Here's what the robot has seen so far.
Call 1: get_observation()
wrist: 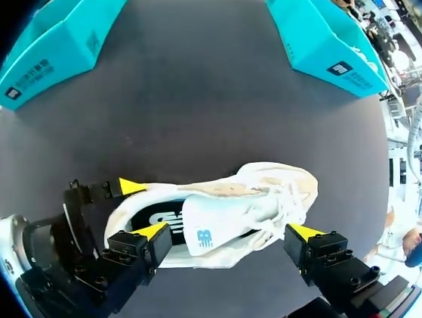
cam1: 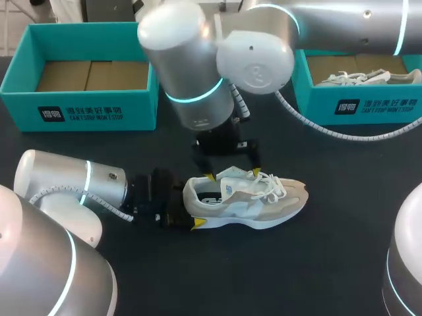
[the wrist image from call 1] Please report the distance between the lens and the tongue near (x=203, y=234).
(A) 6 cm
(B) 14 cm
(B)
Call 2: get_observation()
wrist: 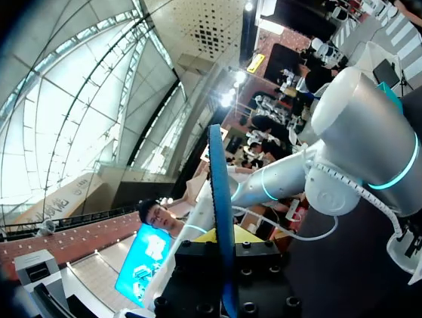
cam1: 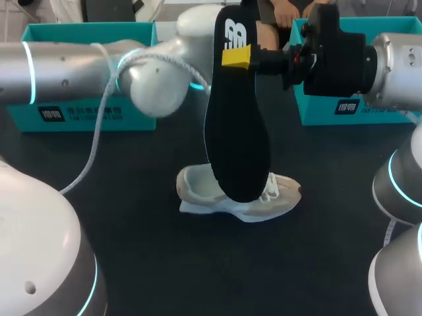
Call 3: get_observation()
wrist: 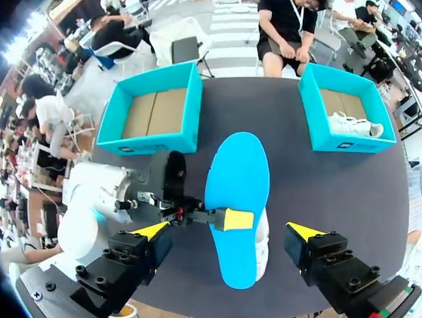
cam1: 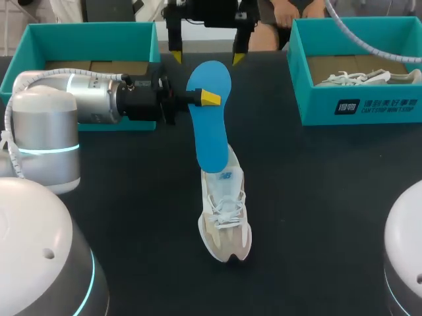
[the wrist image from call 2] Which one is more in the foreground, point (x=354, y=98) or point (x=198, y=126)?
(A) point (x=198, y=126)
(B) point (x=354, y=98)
(B)
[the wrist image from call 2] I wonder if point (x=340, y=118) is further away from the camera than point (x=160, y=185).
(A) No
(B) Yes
(A)
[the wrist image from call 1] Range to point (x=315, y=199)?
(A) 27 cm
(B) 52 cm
(A)
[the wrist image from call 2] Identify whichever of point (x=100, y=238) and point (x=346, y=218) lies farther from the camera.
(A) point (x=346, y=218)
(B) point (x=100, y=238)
(B)
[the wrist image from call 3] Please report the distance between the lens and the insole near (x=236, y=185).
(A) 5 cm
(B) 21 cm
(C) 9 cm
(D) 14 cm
(B)
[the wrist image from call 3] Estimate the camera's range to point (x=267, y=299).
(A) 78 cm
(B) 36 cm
(B)
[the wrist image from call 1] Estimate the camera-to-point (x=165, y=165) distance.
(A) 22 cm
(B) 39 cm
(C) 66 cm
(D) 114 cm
(A)
